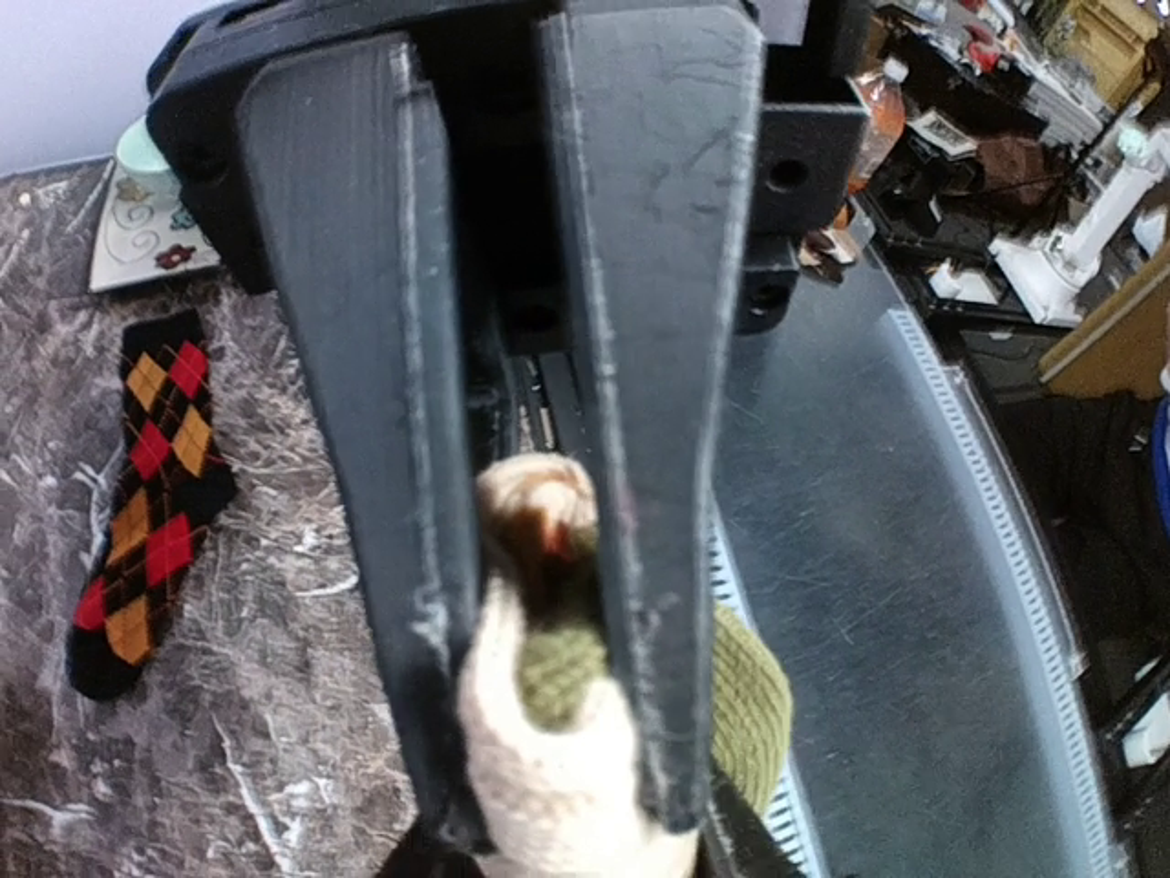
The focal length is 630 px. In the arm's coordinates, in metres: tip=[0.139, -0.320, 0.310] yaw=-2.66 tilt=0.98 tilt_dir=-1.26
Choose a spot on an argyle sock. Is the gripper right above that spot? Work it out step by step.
Argyle sock: pixel (176, 483)
Spot straight below the gripper: (585, 774)
Gap right in the picture ≈ -0.216 m
Gap up in the picture ≈ 0.169 m
Picture right, in the arm's axes = (cos(yaw), sin(yaw)) = (cos(-2.66), sin(-2.66)) = (-0.886, -0.463)
Picture up, in the arm's axes = (-sin(yaw), cos(yaw)) = (0.463, -0.886)
Move = gap right × picture right + gap up × picture up = -0.216 × (-0.886, -0.463) + 0.169 × (0.463, -0.886) = (0.270, -0.050) m
Target = tip + move = (0.139, -0.320) + (0.270, -0.050) = (0.409, -0.370) m
Distance to move = √(0.270² + (-0.050)²) = 0.275 m
Lined up (within 0.02 m)? 0.275 ≥ 0.02, so no
